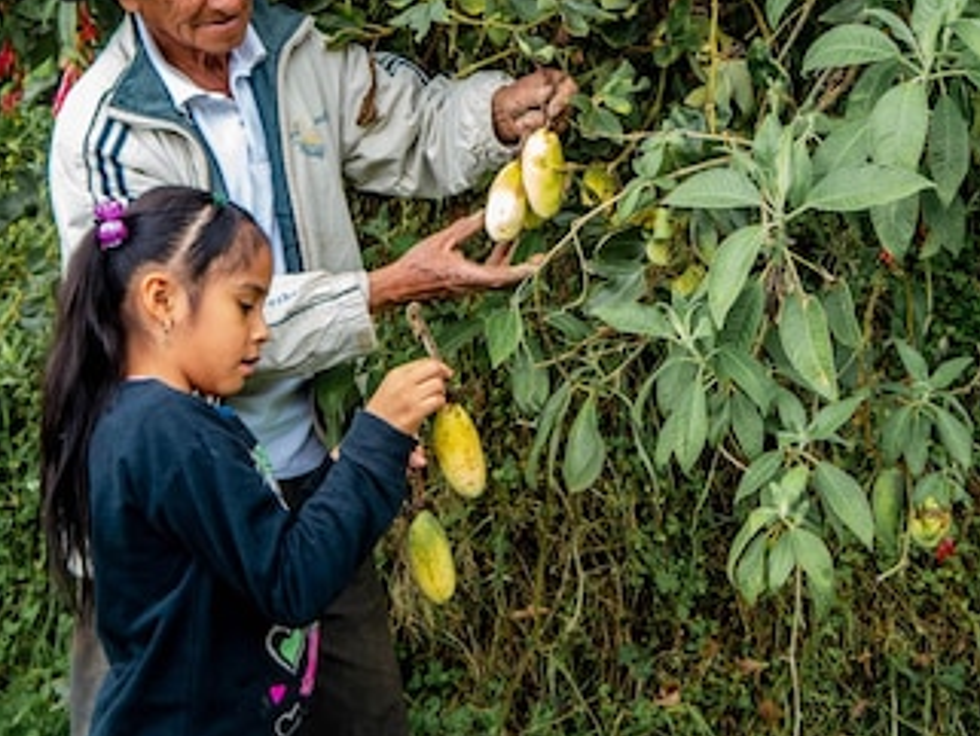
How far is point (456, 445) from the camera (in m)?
1.92
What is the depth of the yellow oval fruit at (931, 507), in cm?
196.8
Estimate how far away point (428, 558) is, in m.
1.98
